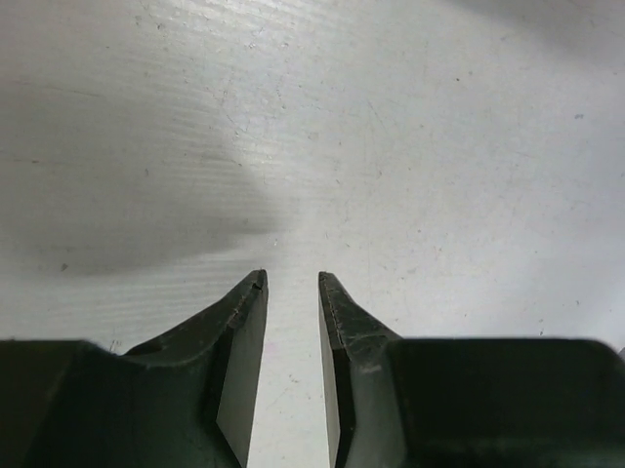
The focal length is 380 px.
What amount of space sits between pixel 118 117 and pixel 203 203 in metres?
0.041

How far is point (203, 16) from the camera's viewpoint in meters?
0.113

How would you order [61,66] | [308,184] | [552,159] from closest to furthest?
1. [61,66]
2. [308,184]
3. [552,159]

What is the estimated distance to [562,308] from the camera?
36.3cm

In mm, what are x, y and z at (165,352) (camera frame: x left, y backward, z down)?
(26, -71, 21)

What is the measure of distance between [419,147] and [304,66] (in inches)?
2.78

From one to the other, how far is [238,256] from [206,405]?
0.334ft

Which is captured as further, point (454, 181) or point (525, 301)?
point (525, 301)

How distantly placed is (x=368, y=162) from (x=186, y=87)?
8.3 centimetres

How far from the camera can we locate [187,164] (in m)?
0.134

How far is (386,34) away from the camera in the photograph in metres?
0.140

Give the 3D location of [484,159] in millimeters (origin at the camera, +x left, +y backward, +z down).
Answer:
(-95, -201, -41)

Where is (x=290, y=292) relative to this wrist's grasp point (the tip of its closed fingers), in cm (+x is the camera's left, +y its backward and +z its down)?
(0.2, -4.1, 1.1)

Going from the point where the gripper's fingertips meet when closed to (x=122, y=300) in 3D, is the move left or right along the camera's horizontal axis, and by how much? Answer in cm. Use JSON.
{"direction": "left", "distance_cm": 6.7}

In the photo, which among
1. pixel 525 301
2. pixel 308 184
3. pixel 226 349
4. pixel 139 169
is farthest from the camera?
pixel 525 301

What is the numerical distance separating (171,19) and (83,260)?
0.284 feet

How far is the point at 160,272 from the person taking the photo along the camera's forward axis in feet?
0.501

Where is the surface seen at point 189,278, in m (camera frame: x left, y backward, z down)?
(0.048, -0.160, 0.017)

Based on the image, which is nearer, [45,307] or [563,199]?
[45,307]

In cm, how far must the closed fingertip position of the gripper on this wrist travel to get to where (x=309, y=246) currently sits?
3.4

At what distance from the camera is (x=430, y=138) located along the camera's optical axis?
0.177 metres

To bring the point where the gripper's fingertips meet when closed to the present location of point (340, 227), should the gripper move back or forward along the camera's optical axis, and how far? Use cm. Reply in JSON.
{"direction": "forward", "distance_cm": 3.3}

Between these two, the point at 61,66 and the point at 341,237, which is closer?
the point at 61,66

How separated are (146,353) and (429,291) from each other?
20.5cm

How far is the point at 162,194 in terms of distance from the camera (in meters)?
0.136

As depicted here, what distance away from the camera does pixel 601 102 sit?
0.218 metres

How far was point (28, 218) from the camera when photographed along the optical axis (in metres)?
0.121
